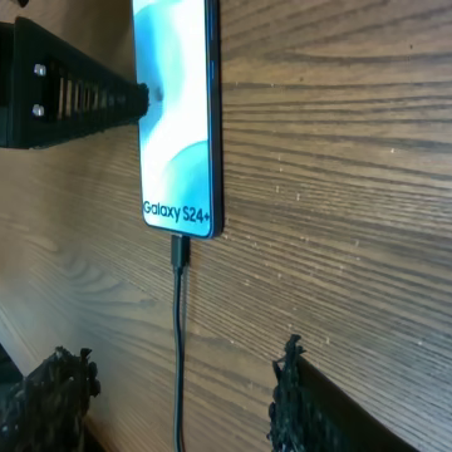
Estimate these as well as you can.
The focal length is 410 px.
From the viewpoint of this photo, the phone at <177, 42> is 23.6 centimeters away.
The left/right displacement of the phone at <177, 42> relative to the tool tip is 0.6 centimeters left.
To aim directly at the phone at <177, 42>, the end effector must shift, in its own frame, up.
